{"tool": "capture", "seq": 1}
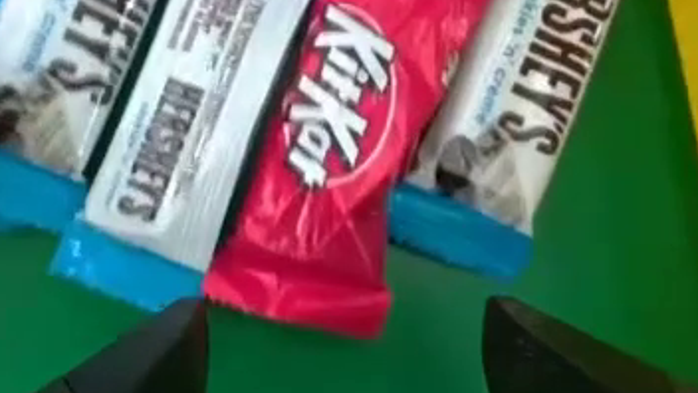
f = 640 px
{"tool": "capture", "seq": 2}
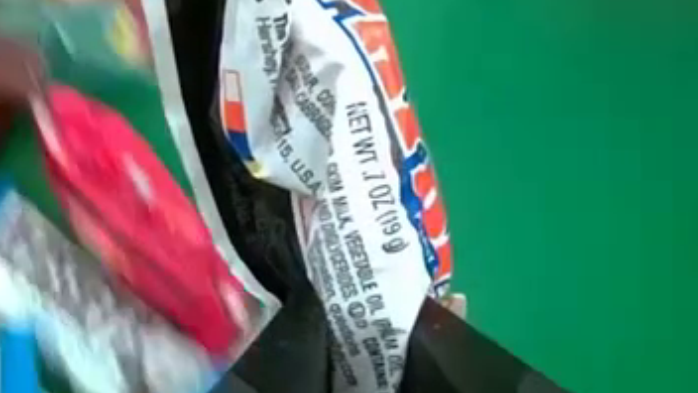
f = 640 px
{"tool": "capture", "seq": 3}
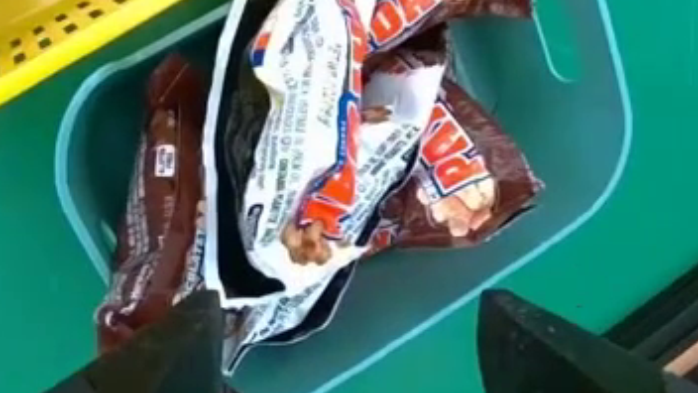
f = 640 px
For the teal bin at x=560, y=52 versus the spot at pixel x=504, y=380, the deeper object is the teal bin at x=560, y=52.
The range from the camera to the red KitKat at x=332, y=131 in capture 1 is 5.1 inches.
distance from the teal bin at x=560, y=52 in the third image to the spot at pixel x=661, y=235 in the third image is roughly 5.2 inches
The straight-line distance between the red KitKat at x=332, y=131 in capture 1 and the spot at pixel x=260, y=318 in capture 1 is 1.7 inches.
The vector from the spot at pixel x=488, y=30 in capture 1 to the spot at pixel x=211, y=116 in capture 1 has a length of 2.4 inches.
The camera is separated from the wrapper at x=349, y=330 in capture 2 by 3.6 inches.
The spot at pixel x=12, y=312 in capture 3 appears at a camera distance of 7.8 inches.
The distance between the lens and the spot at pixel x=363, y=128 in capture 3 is 6.9 inches.
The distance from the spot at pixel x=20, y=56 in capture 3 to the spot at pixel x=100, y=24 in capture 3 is 1.0 inches.
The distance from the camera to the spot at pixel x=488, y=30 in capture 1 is 5.6 inches.
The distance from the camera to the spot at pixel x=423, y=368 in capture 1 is 5.6 inches.
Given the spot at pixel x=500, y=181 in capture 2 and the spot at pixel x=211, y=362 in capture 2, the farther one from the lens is the spot at pixel x=500, y=181 in capture 2.
